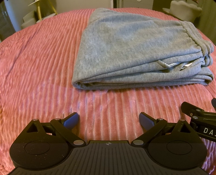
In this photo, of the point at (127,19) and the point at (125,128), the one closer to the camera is the point at (125,128).
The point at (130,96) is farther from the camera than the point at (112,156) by 119 millimetres.
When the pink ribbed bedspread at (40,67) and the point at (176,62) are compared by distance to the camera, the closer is the point at (176,62).
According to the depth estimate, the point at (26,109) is 157 millimetres from the camera.
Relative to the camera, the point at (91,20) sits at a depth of 209 millimetres.
